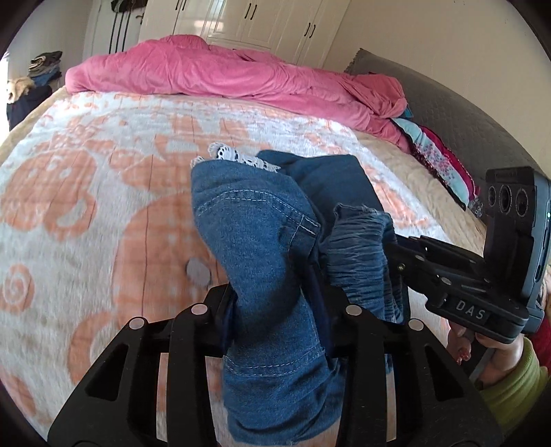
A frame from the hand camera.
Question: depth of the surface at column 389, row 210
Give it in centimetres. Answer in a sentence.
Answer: As far as I can tell, the surface at column 389, row 210 is 38.0 cm from the camera.

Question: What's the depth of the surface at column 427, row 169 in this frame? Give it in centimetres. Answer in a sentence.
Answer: The distance between the lens and the surface at column 427, row 169 is 83.5 cm.

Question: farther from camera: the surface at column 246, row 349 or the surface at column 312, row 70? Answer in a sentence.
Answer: Between the surface at column 312, row 70 and the surface at column 246, row 349, the one that lies farther from the camera is the surface at column 312, row 70.

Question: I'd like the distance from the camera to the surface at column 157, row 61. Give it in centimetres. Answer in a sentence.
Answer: The distance from the camera to the surface at column 157, row 61 comes out to 42.1 cm.

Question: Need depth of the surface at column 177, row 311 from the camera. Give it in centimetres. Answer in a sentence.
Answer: From the viewpoint of this photo, the surface at column 177, row 311 is 15.1 cm away.

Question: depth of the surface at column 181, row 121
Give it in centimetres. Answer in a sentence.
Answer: The z-distance from the camera to the surface at column 181, row 121 is 37.8 cm.

